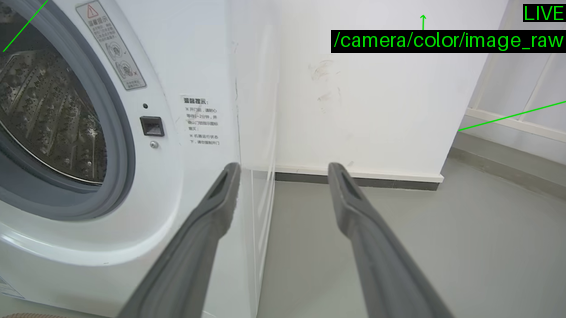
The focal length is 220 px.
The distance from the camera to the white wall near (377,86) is 76.6 cm.
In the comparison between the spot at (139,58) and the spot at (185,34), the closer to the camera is the spot at (185,34).
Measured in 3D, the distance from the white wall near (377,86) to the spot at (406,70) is 10.0 cm.
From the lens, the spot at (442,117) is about 79.6 cm away.
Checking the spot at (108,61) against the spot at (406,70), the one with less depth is the spot at (108,61).
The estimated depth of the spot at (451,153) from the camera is 119.9 cm.
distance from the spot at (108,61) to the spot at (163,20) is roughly 8.5 cm
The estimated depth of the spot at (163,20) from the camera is 17.3 cm.
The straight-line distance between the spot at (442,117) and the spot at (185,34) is 89.9 cm.
